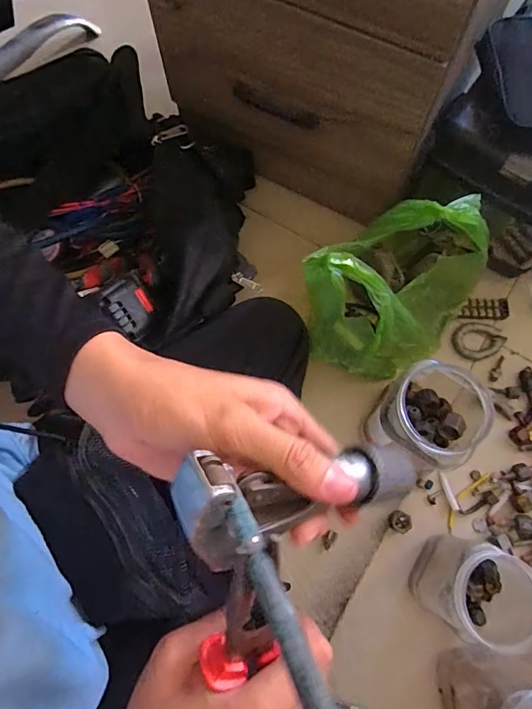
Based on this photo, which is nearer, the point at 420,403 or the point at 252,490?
the point at 252,490

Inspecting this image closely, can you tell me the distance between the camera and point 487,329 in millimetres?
688

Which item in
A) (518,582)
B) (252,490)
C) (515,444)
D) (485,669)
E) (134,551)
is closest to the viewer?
(252,490)

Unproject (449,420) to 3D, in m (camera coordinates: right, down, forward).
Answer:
(0.240, 0.086, 0.569)

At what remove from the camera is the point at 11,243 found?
646 millimetres

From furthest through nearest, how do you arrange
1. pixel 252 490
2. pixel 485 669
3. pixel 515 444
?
pixel 515 444 > pixel 485 669 > pixel 252 490

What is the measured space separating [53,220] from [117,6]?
0.633 meters

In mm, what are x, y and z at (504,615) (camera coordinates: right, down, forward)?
(290, 318, 531)

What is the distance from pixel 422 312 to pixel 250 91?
39.6 centimetres

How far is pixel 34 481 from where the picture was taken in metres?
0.428

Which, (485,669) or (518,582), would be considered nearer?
(485,669)

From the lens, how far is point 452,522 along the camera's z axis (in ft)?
1.955

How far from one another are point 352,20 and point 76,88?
14.49 inches

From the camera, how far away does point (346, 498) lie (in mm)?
192

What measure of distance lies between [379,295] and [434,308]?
0.218 metres

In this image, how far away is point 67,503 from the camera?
0.416 m

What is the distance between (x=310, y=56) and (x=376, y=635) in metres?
0.727

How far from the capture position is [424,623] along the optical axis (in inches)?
22.14

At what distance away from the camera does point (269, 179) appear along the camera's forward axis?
0.758 meters

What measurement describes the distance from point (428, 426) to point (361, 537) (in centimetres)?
17.5

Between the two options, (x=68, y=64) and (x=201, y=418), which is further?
(x=68, y=64)

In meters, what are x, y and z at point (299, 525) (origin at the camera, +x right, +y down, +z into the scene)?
(0.016, 0.082, 0.210)

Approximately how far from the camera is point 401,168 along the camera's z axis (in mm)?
615
